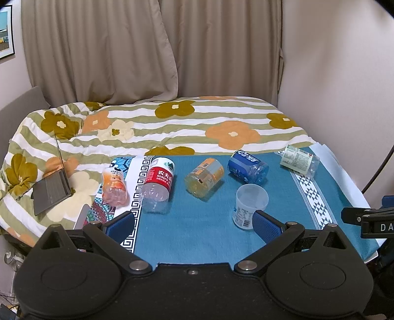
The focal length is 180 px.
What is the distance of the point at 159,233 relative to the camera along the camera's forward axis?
342 mm

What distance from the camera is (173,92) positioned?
1265 mm

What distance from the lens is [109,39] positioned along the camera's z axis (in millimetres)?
1007

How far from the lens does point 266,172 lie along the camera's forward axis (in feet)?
1.358

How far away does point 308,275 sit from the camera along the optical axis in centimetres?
4.8

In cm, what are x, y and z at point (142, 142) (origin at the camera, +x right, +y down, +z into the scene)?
(-25.8, -14.4, 92.4)

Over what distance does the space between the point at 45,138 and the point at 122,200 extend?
93.0cm

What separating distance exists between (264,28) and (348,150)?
110.6 centimetres

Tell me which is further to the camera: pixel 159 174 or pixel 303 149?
pixel 303 149

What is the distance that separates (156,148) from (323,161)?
716 mm

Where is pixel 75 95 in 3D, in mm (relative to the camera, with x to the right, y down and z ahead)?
(-1023, -655, 1271)

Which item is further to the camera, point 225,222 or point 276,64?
point 276,64

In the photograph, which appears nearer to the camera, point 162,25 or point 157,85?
point 162,25

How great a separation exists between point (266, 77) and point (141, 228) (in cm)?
153.7

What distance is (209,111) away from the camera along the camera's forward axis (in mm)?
1105

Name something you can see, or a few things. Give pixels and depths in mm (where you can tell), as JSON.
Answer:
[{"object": "small pink bottle", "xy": [114, 184], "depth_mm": 369}, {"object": "laptop", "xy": [52, 189], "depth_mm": 657}, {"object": "cup", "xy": [249, 205]}, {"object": "floral bed", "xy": [172, 123], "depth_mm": 1026}]

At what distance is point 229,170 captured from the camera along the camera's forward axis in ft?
1.481

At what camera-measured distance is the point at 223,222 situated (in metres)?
0.360
